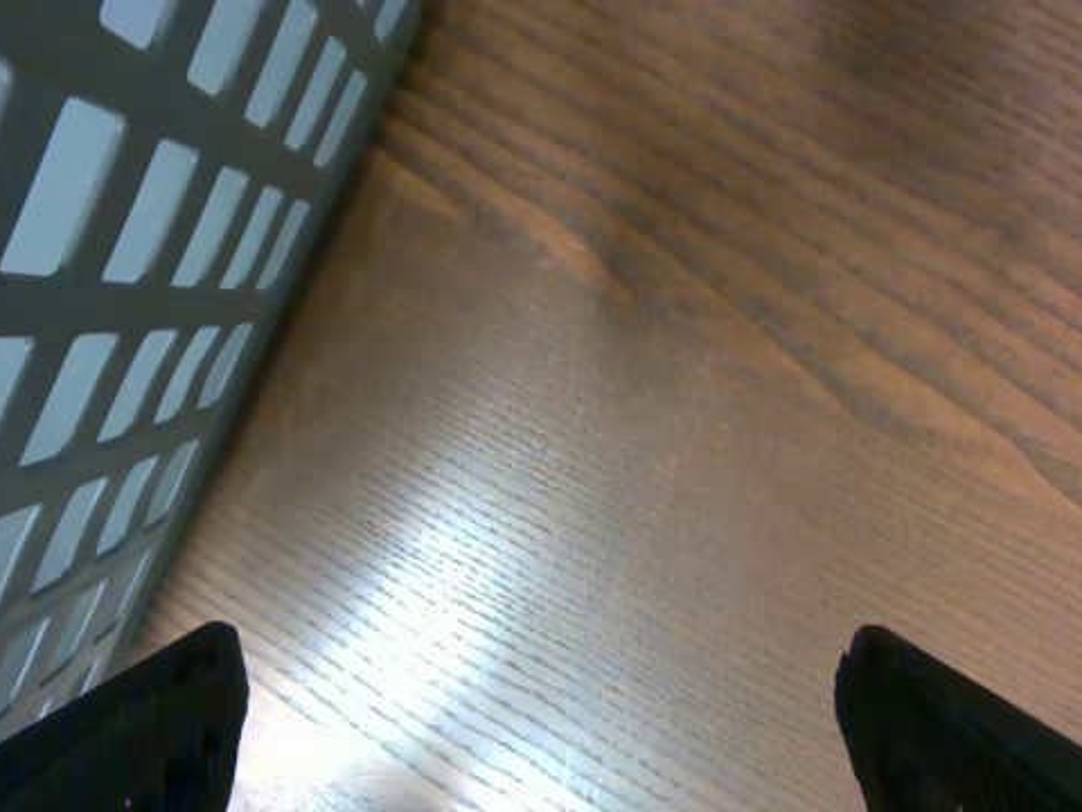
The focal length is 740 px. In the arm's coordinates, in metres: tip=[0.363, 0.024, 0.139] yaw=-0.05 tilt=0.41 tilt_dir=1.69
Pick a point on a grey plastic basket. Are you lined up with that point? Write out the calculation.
Grey plastic basket: pixel (111, 237)
Where the gripper would land: (563, 485)
Offset right in the picture: about -0.069 m
Offset up in the picture: about 0.059 m
Picture right, in the arm's axes = (cos(yaw), sin(yaw)) = (cos(-0.05), sin(-0.05)) = (0.999, -0.050)
Picture up, in the arm's axes = (-sin(yaw), cos(yaw)) = (0.050, 0.999)
Move = offset right * picture right + offset up * picture up = -0.069 * (0.999, -0.050) + 0.059 * (0.050, 0.999) = (-0.066, 0.062) m
Goal = tip + move = (0.363, 0.024) + (-0.066, 0.062) = (0.297, 0.086) m
Distance to move = sqrt((-0.066)^2 + 0.062^2) = 0.091 m
Lined up (within 0.02 m)? 0.091 >= 0.02, so no
